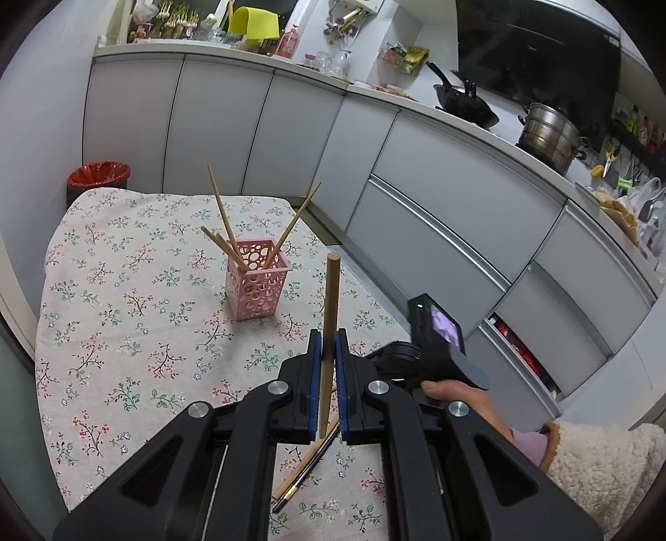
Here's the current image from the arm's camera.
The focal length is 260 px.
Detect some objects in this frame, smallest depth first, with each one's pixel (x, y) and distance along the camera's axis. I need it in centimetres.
- pink plastic basket: [256, 292]; 35.1 cm
- black frying pan: [465, 104]; 78.7 cm
- glass cup: [323, 60]; 116.8 cm

